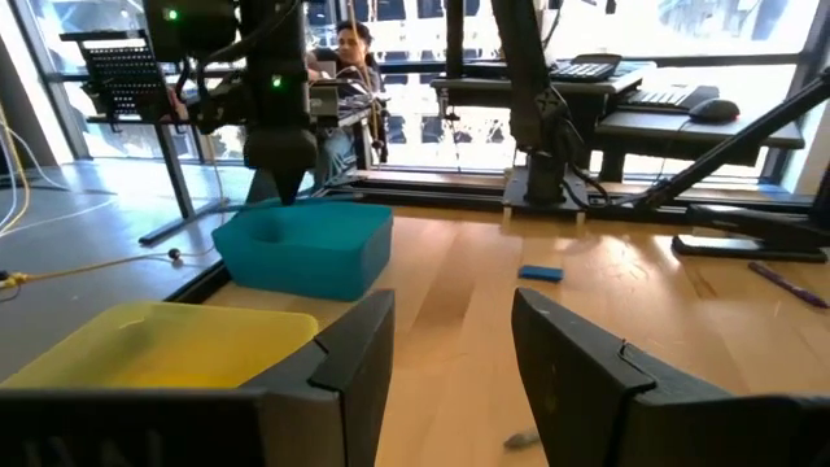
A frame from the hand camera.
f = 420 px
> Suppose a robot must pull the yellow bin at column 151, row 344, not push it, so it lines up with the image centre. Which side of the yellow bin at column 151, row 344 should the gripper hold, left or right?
right
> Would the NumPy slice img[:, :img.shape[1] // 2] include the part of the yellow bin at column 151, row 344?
yes
